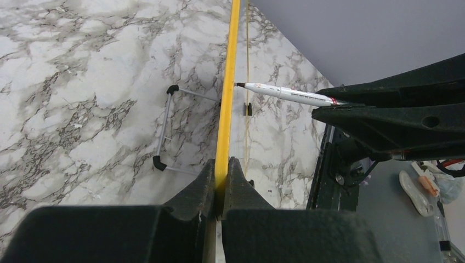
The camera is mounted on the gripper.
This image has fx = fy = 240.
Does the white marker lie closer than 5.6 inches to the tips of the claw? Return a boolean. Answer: true
